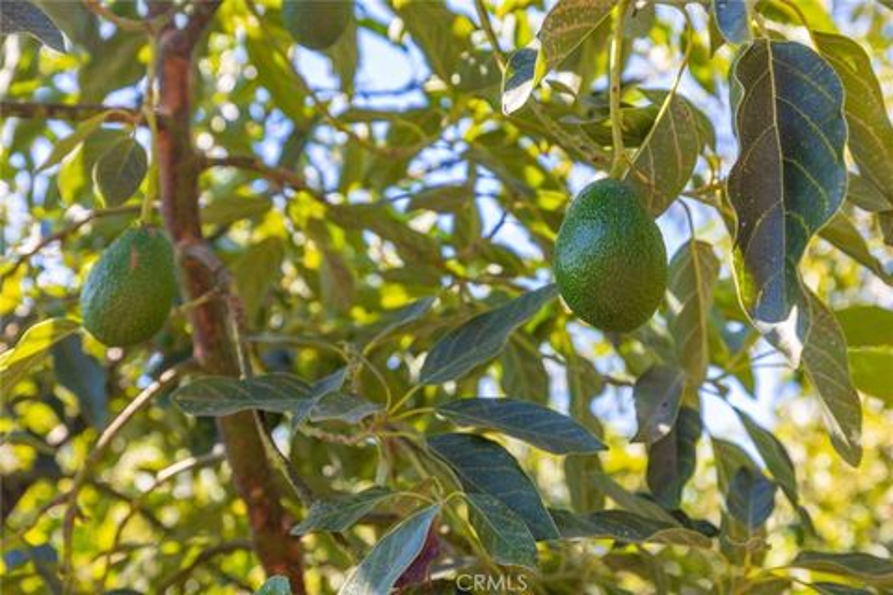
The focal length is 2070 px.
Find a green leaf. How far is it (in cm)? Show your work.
Pixel: (784, 168)
Edges: (769, 320), (795, 45)
Apparent size = sqrt((795 - 769)**2 + (320 - 45)**2) = 276 px
Real size ~ 15.8 cm
Distance = focal length * real size / apparent size = 2070 * 15.8 / 276 = 118.5 cm
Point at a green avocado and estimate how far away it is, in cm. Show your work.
Pixel: (611, 259)
Edges: (599, 181), (620, 331)
Apparent size = sqrt((620 - 599)**2 + (331 - 181)**2) = 151 px
Real size ~ 9.1 cm
Distance = focal length * real size / apparent size = 2070 * 9.1 / 151 = 124.7 cm
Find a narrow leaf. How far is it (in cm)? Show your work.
Pixel: (523, 423)
Edges: (438, 408), (605, 447)
Apparent size = sqrt((605 - 438)**2 + (447 - 408)**2) = 171 px
Real size ~ 11.6 cm
Distance = focal length * real size / apparent size = 2070 * 11.6 / 171 = 140.4 cm
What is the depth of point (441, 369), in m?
1.487
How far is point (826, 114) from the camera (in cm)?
118.1
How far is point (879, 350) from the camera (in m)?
1.654
